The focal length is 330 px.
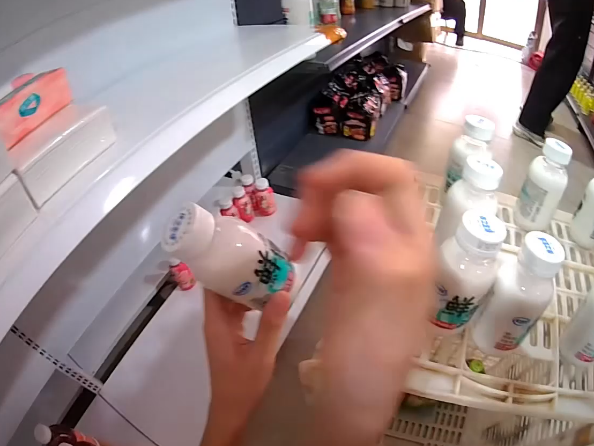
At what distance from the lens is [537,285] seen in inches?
8.69

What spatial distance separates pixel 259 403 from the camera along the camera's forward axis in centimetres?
25.7

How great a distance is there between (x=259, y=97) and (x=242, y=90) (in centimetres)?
83.6

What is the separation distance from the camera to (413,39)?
2.02 metres

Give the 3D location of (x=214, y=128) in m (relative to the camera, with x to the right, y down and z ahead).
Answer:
(-0.231, -0.261, 0.869)

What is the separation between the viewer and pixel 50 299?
1.681 feet

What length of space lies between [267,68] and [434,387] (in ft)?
1.64

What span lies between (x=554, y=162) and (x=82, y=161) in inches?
22.50

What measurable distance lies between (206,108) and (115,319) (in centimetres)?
74.2

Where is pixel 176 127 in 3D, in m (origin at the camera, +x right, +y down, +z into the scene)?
(-0.148, -0.116, 0.375)

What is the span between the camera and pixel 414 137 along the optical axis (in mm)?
3148

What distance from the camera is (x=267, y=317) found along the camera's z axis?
259mm

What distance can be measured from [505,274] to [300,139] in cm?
125.1

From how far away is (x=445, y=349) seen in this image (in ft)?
0.96

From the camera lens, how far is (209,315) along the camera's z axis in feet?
0.88

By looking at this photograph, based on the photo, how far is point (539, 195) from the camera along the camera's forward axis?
33.1 cm

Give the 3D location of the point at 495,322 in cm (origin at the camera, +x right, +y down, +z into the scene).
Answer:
(17.5, 8.8, 24.5)
